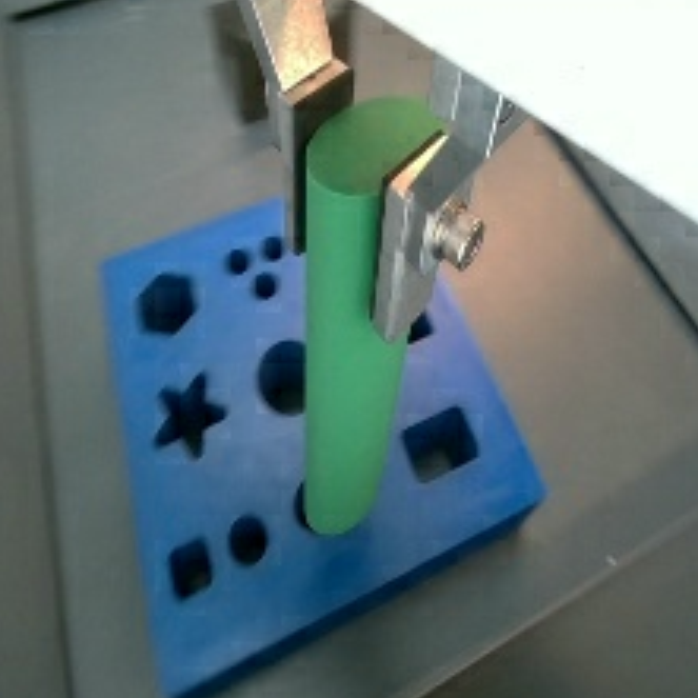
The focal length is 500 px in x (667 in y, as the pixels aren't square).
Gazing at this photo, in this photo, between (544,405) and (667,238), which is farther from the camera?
(667,238)

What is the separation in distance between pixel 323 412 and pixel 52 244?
0.352 m

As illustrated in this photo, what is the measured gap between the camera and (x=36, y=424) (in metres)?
0.341

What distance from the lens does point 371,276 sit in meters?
0.139

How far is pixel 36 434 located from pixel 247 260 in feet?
0.582

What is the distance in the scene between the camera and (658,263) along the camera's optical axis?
16.92 inches

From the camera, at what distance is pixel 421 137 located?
5.35 inches

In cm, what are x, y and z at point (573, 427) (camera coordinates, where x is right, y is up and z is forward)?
(16.4, -4.4, 36.9)

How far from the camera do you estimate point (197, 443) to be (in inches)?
13.11

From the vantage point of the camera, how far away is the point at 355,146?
0.434 ft

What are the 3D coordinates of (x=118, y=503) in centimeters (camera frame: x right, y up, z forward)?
(-15.8, -7.9, 32.7)

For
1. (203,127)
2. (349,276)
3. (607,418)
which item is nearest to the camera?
(349,276)

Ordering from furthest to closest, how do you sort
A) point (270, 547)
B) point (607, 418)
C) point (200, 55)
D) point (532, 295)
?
point (200, 55) > point (532, 295) > point (607, 418) > point (270, 547)

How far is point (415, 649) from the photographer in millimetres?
299

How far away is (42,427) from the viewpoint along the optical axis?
34.4 centimetres

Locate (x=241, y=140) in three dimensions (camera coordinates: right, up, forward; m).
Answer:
(-0.105, 0.153, 0.481)

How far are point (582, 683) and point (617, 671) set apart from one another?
0.015m

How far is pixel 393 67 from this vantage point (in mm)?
536

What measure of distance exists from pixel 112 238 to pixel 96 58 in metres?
0.206

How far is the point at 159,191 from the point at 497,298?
0.309 m

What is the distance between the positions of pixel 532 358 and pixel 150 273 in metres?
0.291

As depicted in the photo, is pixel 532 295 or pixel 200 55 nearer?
pixel 532 295

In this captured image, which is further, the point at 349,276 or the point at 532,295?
the point at 532,295
